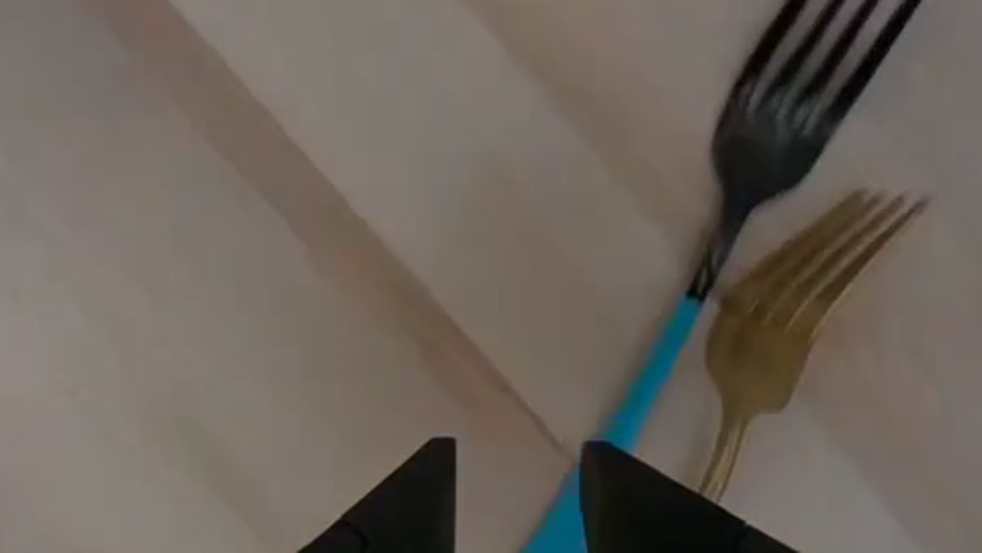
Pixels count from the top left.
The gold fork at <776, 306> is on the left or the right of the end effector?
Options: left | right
right
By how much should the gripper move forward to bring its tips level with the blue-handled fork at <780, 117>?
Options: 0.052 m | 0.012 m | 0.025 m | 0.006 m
0.052 m
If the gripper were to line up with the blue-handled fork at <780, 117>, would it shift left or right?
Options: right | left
right
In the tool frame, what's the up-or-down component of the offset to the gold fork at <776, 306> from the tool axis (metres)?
0.018 m up
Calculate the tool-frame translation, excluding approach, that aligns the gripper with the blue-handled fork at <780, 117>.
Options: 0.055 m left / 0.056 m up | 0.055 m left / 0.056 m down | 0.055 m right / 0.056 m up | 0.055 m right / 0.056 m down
0.055 m right / 0.056 m up
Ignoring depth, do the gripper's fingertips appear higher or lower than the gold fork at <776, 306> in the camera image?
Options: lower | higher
lower
